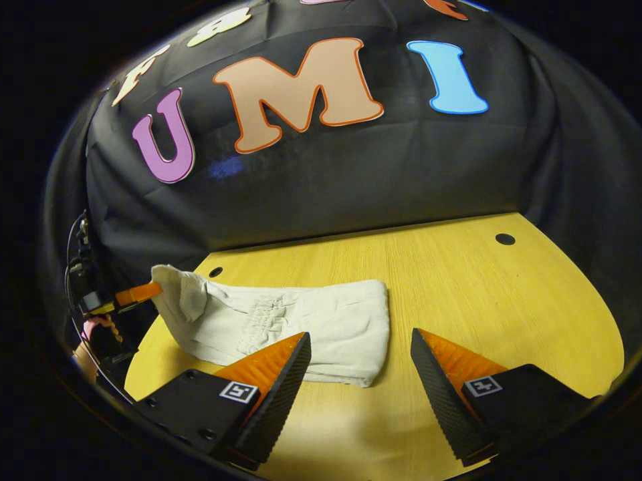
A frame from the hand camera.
Find the depth of point [268, 162]. (Unit: centimeters) Answer: The depth is 49.2 centimeters.
Of the yellow table @ [496, 300] and point [397, 185], which is a longer way from the camera? Answer: Point [397, 185].
Determine whether point [303, 307] is located at a distance greater than 20 centimeters from the camera. Reply YES or NO. Answer: YES
Tell me the distance from the viewpoint to point [444, 101]. (Unit: centimeters) Answer: I'd estimate 34.4 centimeters.
which is deeper point [200, 171] or point [437, 369] Answer: That's point [200, 171].
